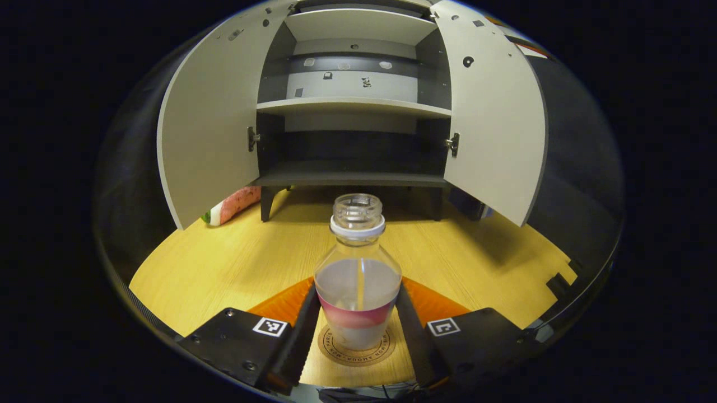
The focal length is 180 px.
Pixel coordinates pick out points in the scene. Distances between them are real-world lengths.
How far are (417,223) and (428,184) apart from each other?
0.419 ft

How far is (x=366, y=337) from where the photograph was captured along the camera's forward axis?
0.122 meters

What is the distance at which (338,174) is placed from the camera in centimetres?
38.6

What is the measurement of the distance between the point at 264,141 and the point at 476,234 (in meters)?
0.602

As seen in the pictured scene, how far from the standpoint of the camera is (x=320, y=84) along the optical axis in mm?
488

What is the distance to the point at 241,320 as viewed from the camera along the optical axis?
0.189 feet

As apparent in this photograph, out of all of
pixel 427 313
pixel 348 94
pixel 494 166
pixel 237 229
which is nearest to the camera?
pixel 427 313

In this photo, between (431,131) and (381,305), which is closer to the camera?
(381,305)

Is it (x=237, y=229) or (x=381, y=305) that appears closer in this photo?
(x=381, y=305)

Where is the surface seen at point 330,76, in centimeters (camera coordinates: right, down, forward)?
(-9.8, -51.6, 47.4)

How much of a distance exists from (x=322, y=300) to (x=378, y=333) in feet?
0.261

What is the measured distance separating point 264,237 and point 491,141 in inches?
19.84

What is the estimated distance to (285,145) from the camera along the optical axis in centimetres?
53.1

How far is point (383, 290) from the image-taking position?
0.342 ft

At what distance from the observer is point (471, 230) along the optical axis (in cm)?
41.6

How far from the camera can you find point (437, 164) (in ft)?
1.416

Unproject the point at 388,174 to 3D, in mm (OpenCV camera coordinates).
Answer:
(71, -77, 403)

